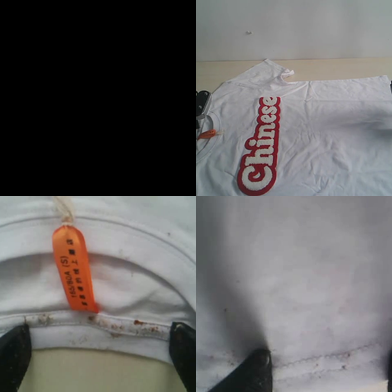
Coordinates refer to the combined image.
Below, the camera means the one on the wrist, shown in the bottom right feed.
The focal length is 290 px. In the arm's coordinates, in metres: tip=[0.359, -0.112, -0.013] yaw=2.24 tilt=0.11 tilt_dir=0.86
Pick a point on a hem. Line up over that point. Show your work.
Hem: at (318, 367)
Spot straight below the gripper: (328, 368)
Gap right in the picture ≈ -0.004 m
Gap up in the picture ≈ 0.000 m
Picture right, in the arm's axes = (cos(yaw), sin(yaw)) = (cos(2.24), sin(2.24)) = (-0.620, 0.784)
Picture up, in the arm's axes = (-sin(yaw), cos(yaw)) = (-0.784, -0.620)
Move = gap right × picture right + gap up × picture up = -0.004 × (-0.620, 0.784) + 0.000 × (-0.784, -0.620) = (0.002, -0.003) m
New position = tip + move = (0.359, -0.112) + (0.002, -0.003) = (0.361, -0.115) m
Distance to move = √(0.002² + (-0.003)²) = 0.004 m
Lined up before the move (within 0.02 m)? 0.004 < 0.02, so yes
